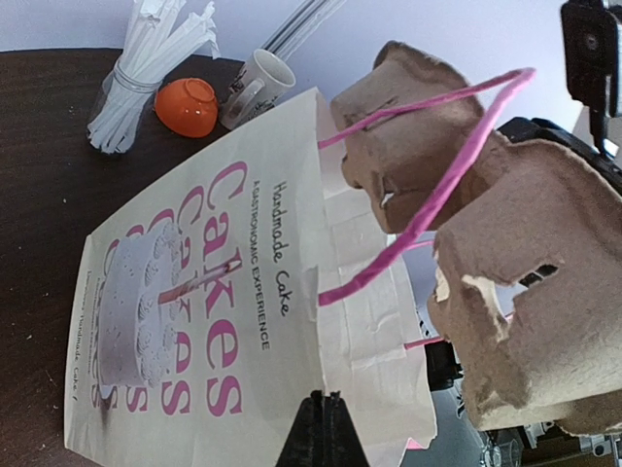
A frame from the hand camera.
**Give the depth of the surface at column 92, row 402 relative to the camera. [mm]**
about 197 millimetres

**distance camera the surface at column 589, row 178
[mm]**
about 69 millimetres

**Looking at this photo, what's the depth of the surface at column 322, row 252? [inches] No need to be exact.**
about 5 inches

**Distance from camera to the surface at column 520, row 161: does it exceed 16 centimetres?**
no

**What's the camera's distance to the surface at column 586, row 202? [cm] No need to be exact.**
about 7 centimetres

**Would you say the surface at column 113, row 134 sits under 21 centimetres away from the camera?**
no

